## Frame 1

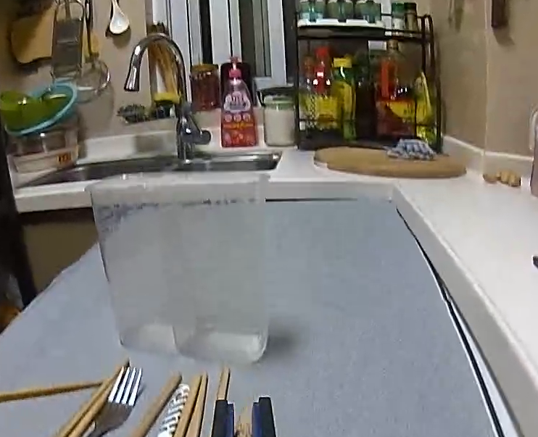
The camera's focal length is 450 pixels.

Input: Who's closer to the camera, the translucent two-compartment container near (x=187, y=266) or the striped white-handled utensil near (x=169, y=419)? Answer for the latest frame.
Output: striped white-handled utensil
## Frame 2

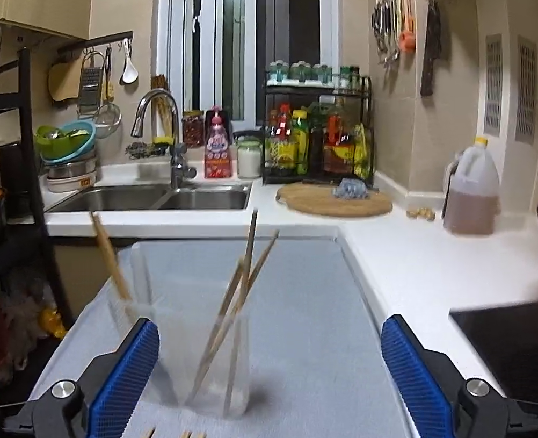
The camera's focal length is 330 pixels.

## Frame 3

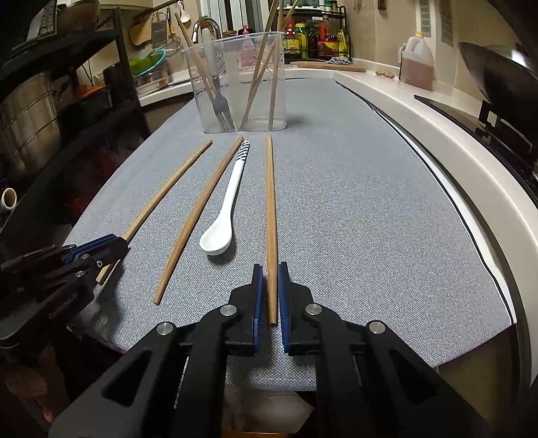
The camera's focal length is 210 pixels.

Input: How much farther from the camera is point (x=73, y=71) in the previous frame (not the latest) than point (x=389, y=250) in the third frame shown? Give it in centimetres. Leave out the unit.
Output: 103.4
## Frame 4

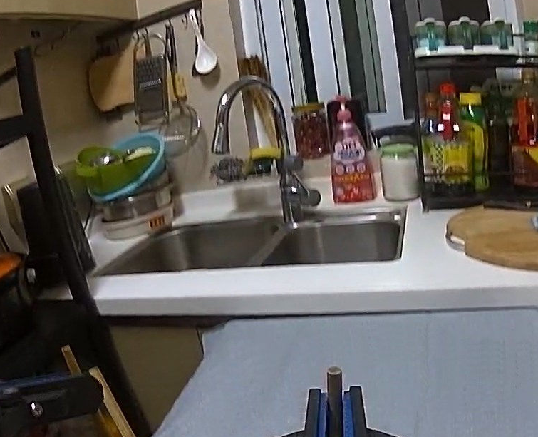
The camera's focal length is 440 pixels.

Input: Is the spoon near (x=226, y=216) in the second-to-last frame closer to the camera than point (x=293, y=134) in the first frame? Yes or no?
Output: Yes.
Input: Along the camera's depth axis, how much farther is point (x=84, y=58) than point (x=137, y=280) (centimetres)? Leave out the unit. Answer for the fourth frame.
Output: 42.3
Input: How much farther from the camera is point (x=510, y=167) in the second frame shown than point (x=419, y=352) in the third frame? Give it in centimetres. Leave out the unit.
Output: 63.1
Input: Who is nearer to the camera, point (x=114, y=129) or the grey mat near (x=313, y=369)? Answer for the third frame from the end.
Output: grey mat near (x=313, y=369)
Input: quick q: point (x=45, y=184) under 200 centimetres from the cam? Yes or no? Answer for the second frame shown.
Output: Yes.
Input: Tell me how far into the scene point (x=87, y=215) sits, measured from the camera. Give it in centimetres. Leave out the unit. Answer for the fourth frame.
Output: 121.8
